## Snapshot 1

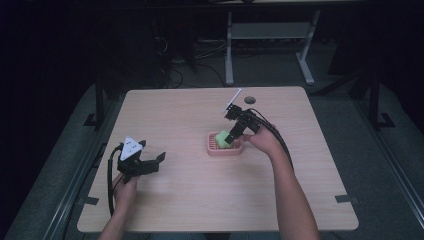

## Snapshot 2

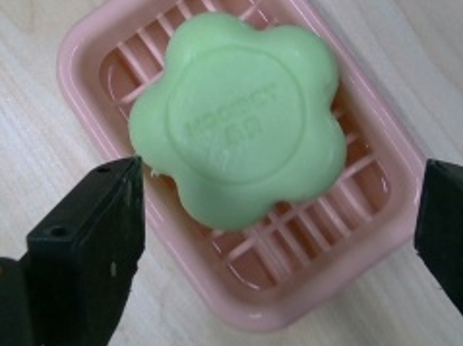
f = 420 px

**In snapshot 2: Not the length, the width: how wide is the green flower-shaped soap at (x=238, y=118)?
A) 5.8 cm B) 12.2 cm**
A

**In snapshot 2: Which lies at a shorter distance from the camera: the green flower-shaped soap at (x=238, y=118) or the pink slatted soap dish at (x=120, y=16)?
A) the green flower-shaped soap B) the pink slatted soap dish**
A

